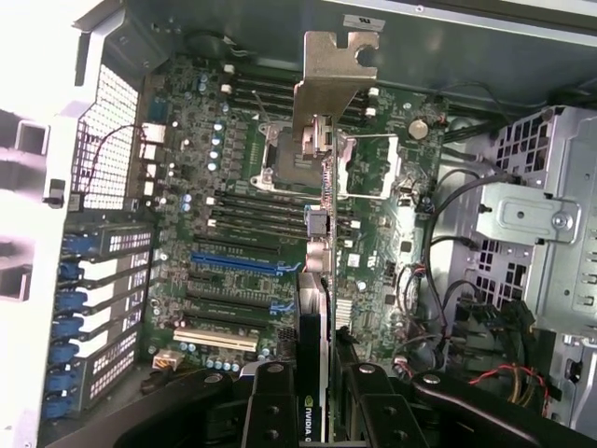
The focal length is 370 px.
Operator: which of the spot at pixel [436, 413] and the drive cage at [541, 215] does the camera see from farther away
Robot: the drive cage at [541, 215]
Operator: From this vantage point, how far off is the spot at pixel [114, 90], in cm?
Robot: approx. 30 centimetres
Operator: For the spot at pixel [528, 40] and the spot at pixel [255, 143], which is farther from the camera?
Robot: the spot at pixel [255, 143]
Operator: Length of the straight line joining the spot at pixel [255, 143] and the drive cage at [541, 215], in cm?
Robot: approx. 27 centimetres
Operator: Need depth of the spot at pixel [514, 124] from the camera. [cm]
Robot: approx. 37 centimetres
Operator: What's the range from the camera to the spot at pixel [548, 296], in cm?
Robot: approx. 31 centimetres
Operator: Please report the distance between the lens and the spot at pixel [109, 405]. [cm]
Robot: approx. 30 centimetres
